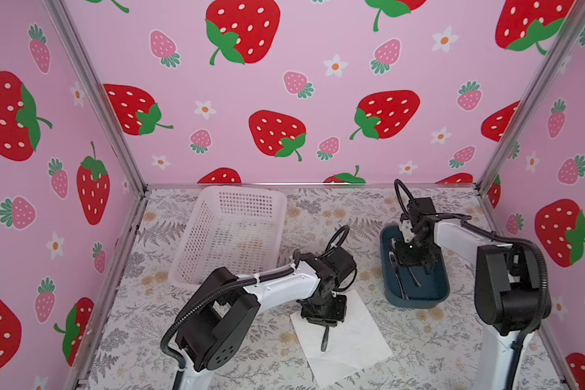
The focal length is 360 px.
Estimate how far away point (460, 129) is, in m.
1.121
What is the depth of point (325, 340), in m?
0.896
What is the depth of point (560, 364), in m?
0.909
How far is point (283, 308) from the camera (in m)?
0.957
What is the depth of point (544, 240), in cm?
97.4
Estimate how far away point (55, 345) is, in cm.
84.8
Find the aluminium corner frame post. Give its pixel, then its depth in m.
(136, 160), 1.194 m
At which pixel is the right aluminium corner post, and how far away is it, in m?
(532, 116), 1.036 m
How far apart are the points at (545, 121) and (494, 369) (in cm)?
72.4
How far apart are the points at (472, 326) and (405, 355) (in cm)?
20.2
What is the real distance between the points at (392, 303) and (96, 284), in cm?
83.3
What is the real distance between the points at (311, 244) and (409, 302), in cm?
32.3
